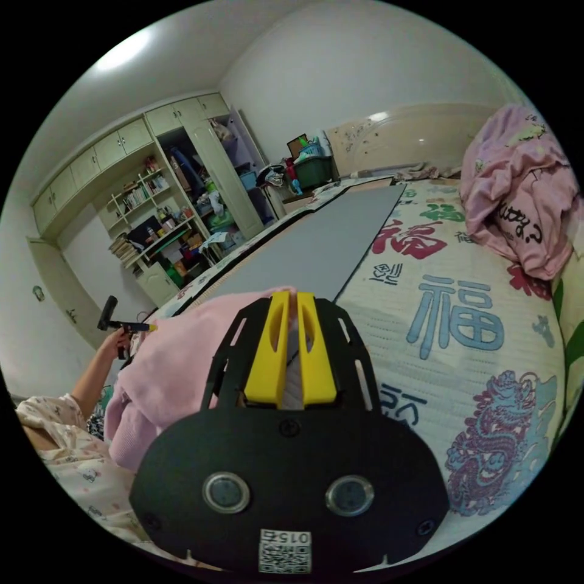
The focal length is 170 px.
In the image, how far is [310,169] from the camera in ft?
6.514

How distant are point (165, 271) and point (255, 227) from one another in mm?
1996

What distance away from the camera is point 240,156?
2.922 meters

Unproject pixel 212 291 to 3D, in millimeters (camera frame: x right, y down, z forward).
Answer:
(-357, -17, 712)

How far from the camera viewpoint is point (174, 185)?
7.540ft

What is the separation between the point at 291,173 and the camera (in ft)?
7.086

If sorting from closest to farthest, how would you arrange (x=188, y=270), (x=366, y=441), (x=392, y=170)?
(x=366, y=441), (x=392, y=170), (x=188, y=270)

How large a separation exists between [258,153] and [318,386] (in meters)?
3.902

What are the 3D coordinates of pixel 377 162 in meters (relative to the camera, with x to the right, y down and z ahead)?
(1.056, -1.644, 1.575)

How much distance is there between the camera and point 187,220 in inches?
99.58

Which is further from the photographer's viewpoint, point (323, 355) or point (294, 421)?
point (323, 355)

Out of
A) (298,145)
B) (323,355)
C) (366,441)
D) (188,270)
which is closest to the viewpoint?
(366,441)

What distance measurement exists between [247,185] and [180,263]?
6.844 ft

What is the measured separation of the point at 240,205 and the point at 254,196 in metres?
0.531

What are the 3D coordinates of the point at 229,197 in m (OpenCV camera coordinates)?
(-1.191, -1.865, 2.828)

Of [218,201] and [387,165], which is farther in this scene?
[218,201]

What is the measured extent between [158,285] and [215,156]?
2567 millimetres

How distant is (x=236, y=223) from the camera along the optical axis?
3079 mm

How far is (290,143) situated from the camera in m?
2.158

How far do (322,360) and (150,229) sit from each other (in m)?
3.582

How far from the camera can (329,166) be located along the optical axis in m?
2.055

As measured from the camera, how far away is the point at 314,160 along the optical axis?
188.2 centimetres
